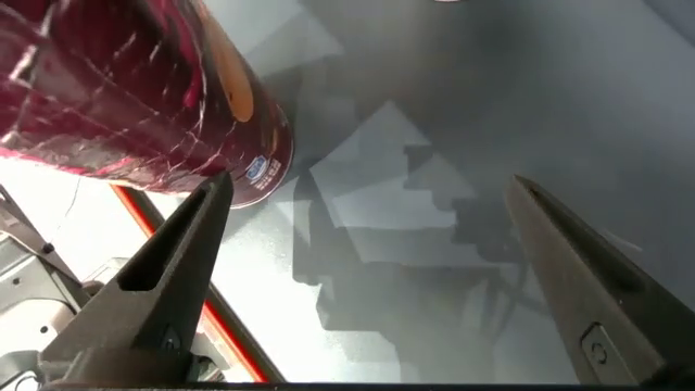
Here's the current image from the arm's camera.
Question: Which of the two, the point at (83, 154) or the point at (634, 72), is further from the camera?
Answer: The point at (634, 72)

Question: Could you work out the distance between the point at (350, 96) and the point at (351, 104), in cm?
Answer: Around 0.5 centimeters

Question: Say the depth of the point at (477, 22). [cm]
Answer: Around 21.0 centimeters

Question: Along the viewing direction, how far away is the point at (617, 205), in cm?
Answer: Around 19.4 centimeters

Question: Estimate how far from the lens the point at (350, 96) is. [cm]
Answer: Around 20.8 centimeters

